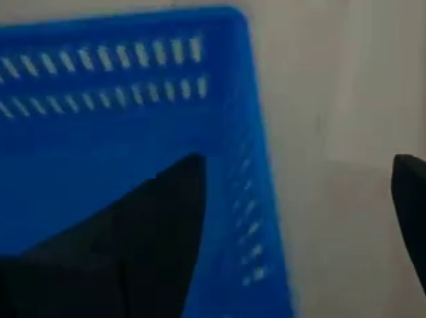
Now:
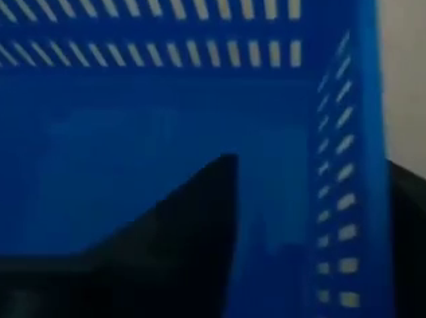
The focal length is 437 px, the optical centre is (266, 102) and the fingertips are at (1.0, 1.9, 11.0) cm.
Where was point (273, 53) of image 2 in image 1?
[184, 88]
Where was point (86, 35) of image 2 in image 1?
[28, 91]
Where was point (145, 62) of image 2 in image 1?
[80, 107]
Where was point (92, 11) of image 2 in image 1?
[34, 71]
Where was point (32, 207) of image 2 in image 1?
out of view
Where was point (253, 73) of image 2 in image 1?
[170, 106]
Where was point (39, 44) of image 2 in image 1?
out of view
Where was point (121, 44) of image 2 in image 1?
[59, 96]
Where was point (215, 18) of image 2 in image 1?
[136, 66]
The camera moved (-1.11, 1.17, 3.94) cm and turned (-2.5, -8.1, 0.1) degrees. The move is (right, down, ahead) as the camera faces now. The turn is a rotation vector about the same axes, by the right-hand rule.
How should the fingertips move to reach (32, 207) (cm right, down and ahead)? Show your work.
In image 1: out of view, so can't triangulate
Estimated depth ≈ 14.9 cm
Right of the camera = (x - centre x) * depth / focal length = (32 - 266) * 14.9 / 437 = -8.0 cm
Down from the camera = (y - centre y) * depth / focal length = (207 - 102) * 14.9 / 437 = 3.6 cm
Offset = (right, down, depth) - fingertips = (-8.0, 3.6, 14.9) - (1.0, 1.9, 11.0) = (-9.0, 1.7, 3.9) cm
Would closing now pinch that exact spot? no
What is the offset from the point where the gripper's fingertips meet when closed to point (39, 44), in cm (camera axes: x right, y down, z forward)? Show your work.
In image 1: out of view, so can't triangulate
Estimated depth ≈ 15.2 cm
Right of the camera = (x - centre x) * depth / focal length = (39 - 266) * 15.2 / 437 = -7.9 cm
Down from the camera = (y - centre y) * depth / focal length = (44 - 102) * 15.2 / 437 = -2.0 cm
Offset = (right, down, depth) - fingertips = (-7.9, -2.0, 15.2) - (1.0, 1.9, 11.0) = (-8.9, -3.9, 4.2) cm
Would closing now pinch that exact spot? no
